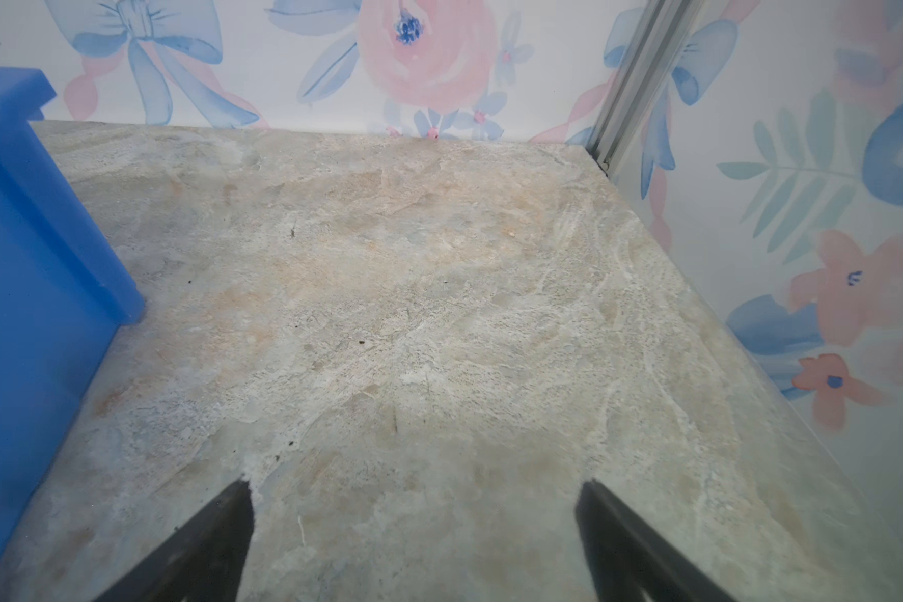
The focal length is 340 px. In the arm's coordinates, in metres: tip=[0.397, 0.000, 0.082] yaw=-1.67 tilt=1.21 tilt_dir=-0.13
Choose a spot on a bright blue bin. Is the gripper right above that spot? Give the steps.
Bright blue bin: at (46, 296)
Spot straight below the gripper: (401, 549)
Error right in the picture ≈ -0.164 m
Error up in the picture ≈ 0.080 m
Picture right, in the arm's axes = (cos(yaw), sin(yaw)) = (cos(-1.67), sin(-1.67)) = (-0.099, -0.995)
Picture up, in the arm's axes = (-sin(yaw), cos(yaw)) = (0.995, -0.099)
Move = error right * picture right + error up * picture up = -0.164 * (-0.099, -0.995) + 0.080 * (0.995, -0.099) = (0.096, 0.155) m
Goal = tip + move = (0.397, 0.000) + (0.096, 0.155) = (0.493, 0.155) m
Distance to move = sqrt(0.096^2 + 0.155^2) = 0.182 m
Lined up (within 0.02 m)? 0.182 >= 0.02, so no
